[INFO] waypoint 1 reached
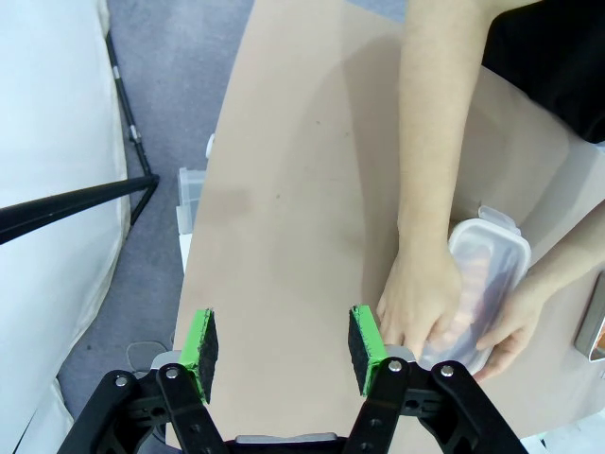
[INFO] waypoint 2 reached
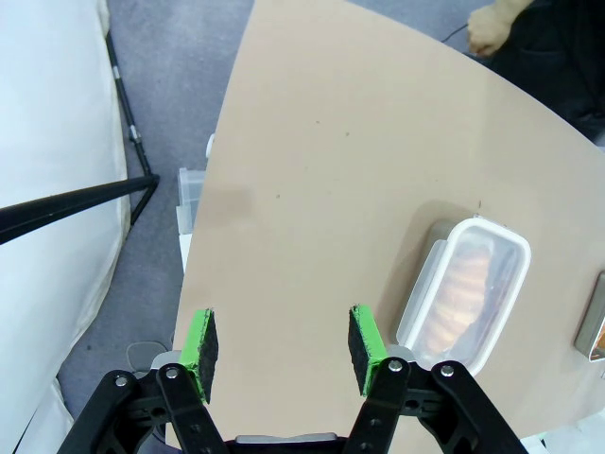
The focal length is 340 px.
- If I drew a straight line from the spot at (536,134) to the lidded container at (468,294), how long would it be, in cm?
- 25.1 centimetres.
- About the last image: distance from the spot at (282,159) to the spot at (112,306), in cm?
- 136.4 centimetres.
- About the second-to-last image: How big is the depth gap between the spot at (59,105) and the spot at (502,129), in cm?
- 44.5 centimetres.
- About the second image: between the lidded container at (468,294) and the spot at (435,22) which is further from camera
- The spot at (435,22).
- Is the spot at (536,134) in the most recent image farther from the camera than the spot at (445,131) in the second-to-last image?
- Yes.
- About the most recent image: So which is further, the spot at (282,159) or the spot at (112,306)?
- The spot at (112,306).
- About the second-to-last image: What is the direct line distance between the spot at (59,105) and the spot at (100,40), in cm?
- 55.7 centimetres.
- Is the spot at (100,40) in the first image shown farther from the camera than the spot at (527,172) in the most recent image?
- Yes.
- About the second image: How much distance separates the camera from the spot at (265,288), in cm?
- 36.9 centimetres.
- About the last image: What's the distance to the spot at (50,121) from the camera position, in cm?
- 77.8 centimetres.
